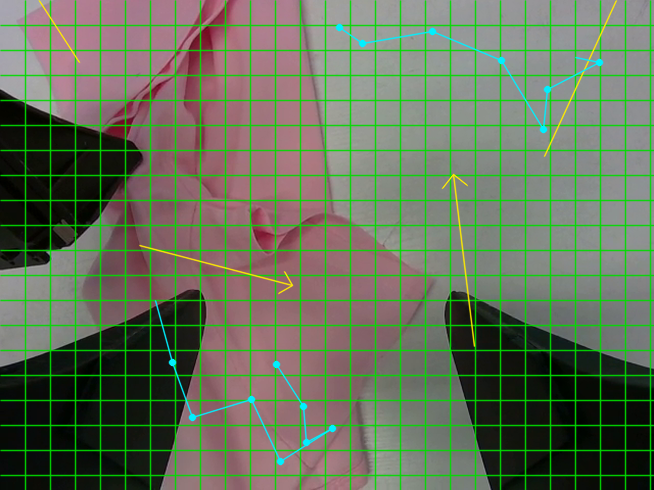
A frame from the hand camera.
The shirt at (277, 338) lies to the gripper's left.
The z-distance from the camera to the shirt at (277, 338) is 10.1 in.
